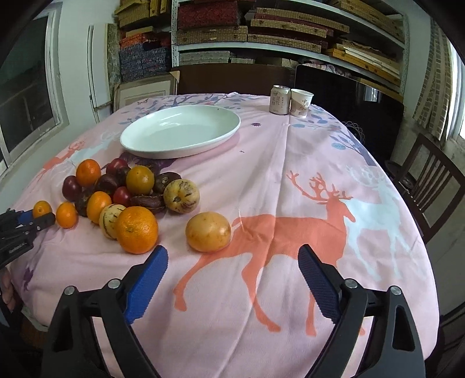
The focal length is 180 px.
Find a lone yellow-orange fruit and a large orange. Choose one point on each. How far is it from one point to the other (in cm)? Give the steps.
Lone yellow-orange fruit: at (208, 232), depth ~ 15.9 cm
Large orange: at (137, 230), depth ~ 14.4 cm
Gap across the image ~ 6.4 cm
Depth gap = 15.9 - 14.4 = 1.5 cm
Distance = sqrt(gap across the image**2 + depth gap**2) = sqrt(6.4**2 + 1.5**2) = 6.6 cm
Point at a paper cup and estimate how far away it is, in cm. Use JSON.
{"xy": [302, 103], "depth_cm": 45.8}
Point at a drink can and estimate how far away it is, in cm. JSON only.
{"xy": [280, 99], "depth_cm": 47.3}
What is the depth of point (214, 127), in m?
0.377
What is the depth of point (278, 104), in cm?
48.5
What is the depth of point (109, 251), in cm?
15.7
